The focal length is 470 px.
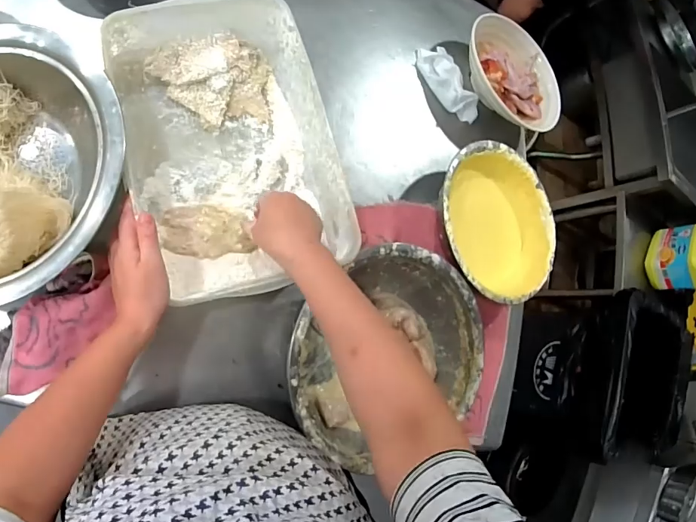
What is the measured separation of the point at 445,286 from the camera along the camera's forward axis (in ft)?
2.047

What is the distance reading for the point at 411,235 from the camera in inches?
27.36

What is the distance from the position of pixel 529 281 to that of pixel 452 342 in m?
0.180

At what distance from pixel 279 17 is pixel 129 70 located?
0.215 metres

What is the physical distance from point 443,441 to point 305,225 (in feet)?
0.831

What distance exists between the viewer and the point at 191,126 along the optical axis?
0.569m

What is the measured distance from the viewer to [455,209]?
709mm

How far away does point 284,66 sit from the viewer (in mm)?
590

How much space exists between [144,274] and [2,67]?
0.342 m

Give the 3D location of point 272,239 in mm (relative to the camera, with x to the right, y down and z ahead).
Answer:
(-78, -22, 480)

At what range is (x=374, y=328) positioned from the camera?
1.371 feet

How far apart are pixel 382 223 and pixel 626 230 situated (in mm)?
1130

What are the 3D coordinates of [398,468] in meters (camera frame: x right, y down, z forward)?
(0.051, 0.169, 0.361)

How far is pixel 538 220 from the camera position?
744 millimetres

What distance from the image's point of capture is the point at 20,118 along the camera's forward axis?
1.516 feet

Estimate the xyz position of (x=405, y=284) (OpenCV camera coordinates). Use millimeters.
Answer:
(81, 32, 651)

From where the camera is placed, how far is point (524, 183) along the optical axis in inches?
29.06

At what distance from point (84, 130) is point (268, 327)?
1.262 ft
